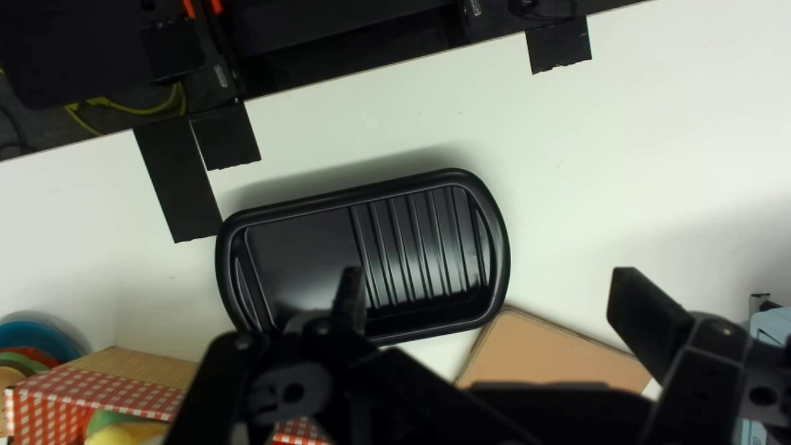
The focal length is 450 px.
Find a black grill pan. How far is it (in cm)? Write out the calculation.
Location: (297, 260)
Endpoints: (221, 297), (508, 239)
Size in the image = √((508 - 221)² + (297 - 239)²) = 293 px
Physical size ≈ 25.6 cm
Distance = focal length × physical size / size in the image = 450 × 25.6 / 293 = 39.3 cm
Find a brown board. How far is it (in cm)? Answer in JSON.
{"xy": [550, 353], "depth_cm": 44.2}
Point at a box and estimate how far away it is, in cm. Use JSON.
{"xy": [105, 393], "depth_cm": 36.3}
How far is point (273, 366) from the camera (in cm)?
10.9
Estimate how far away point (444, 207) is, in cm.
40.6
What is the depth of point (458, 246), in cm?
41.8
